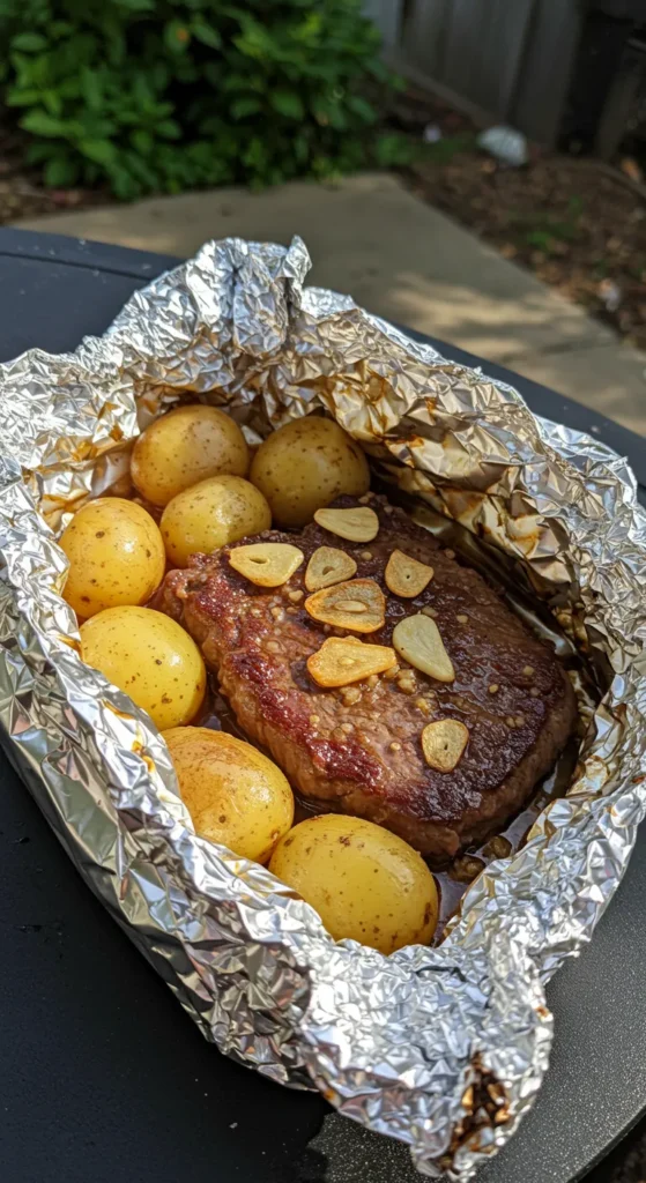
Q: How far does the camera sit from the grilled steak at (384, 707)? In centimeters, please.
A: 46.7 centimeters
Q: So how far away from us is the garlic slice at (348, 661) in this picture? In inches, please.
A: 18.5 inches
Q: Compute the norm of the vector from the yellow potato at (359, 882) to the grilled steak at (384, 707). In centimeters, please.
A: 7.5 centimeters
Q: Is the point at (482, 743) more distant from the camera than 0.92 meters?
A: no
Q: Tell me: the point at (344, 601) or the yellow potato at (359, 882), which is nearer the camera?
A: the yellow potato at (359, 882)
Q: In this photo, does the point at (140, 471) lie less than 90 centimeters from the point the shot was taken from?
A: yes
